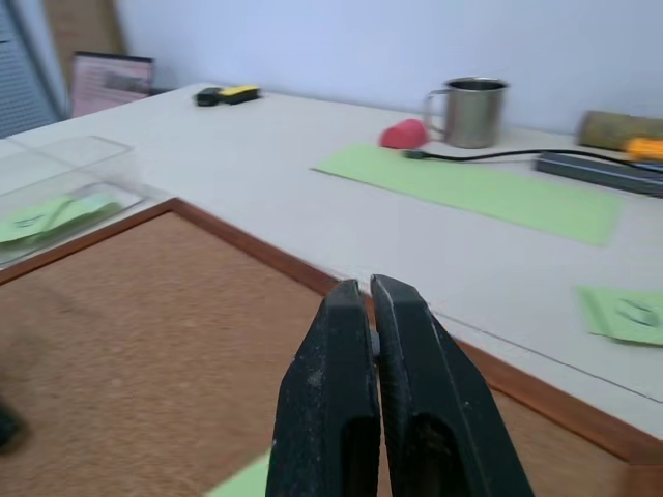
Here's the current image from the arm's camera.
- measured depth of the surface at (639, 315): 25.4 centimetres
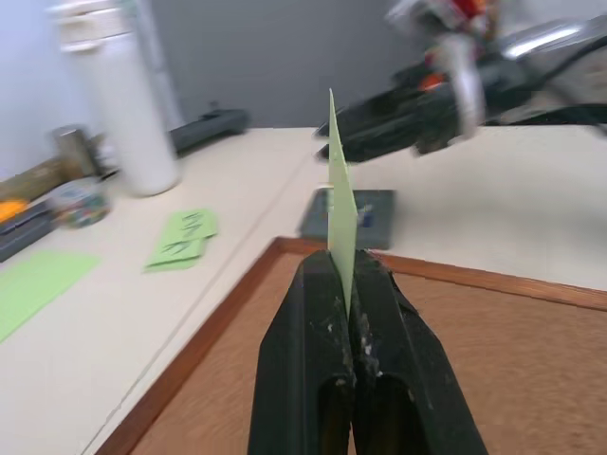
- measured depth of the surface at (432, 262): 29.5 centimetres
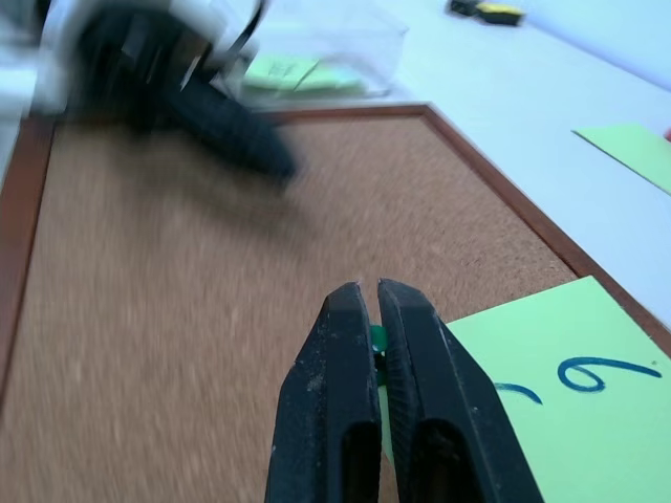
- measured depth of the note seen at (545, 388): 16.9 centimetres
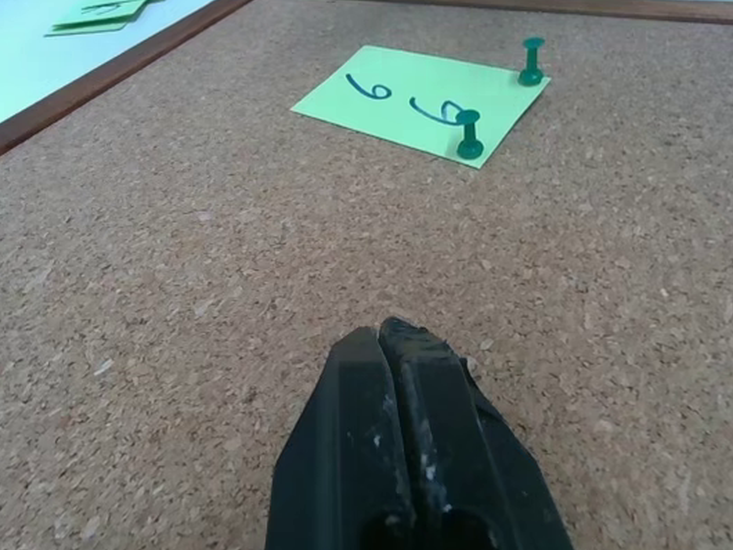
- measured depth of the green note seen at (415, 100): 19.4 centimetres
